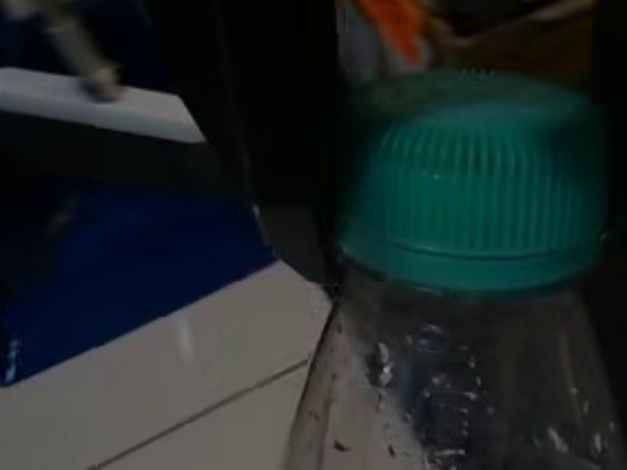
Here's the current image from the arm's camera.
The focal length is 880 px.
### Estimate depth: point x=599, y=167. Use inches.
3.4

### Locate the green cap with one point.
x=475, y=174

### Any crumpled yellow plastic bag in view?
no

